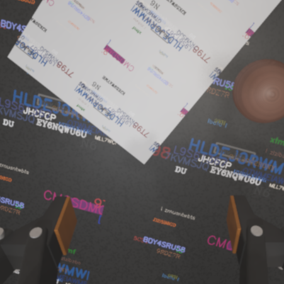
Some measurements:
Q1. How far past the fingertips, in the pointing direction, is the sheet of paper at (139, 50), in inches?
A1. Roughly 9.6 inches.

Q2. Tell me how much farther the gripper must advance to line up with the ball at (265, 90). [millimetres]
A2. That'd be 157 millimetres.

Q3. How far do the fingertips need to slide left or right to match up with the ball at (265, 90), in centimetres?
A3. For the ball at (265, 90): 9.8 centimetres to the right.

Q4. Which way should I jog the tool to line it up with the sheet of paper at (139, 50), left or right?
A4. Looks like left.

